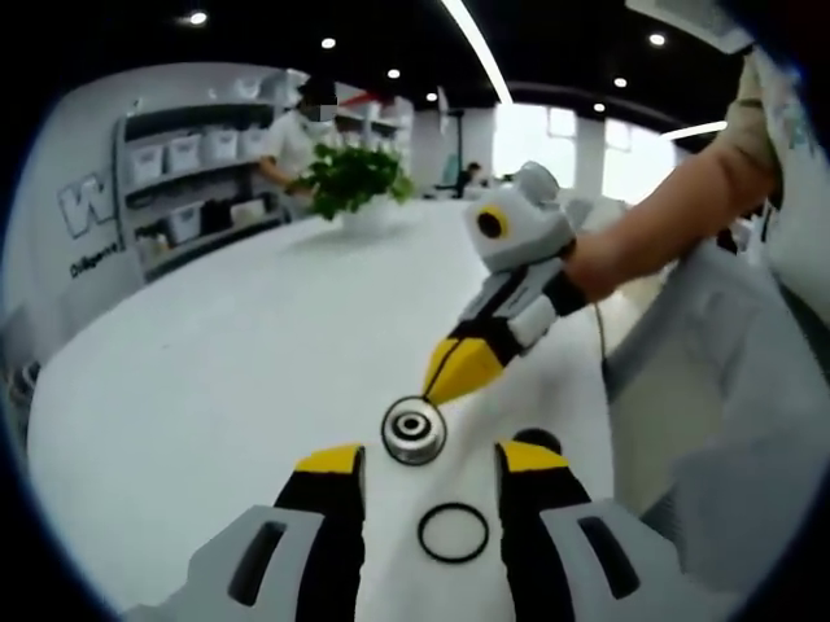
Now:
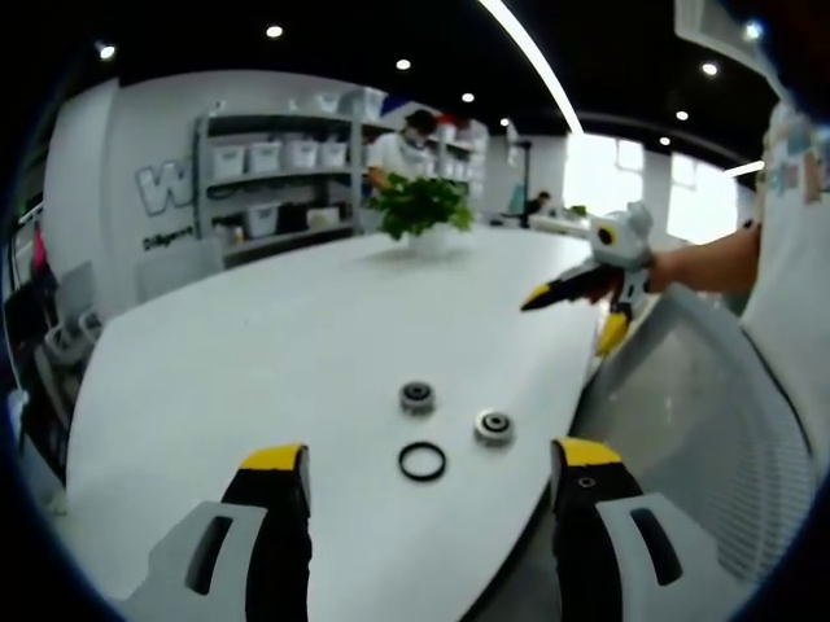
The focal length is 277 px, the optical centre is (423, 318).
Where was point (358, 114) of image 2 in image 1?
[280, 98]
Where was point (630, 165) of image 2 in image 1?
[562, 132]
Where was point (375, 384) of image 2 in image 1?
[341, 418]
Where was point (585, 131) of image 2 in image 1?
[515, 101]
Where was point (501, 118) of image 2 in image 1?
[428, 93]
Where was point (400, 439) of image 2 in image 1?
[405, 504]
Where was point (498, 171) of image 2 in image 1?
[428, 145]
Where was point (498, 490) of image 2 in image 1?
hidden
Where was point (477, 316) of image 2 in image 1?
[447, 297]
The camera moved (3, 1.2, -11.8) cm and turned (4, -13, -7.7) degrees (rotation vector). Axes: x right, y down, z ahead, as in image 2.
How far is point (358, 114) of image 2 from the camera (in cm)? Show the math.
Match in image 1: (280, 98)
Lens distortion: too large to triangulate
Depth ≈ 203.4 cm
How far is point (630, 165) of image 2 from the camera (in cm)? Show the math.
Match in image 1: (562, 132)
Lens distortion: too large to triangulate
Depth ≈ 323.1 cm
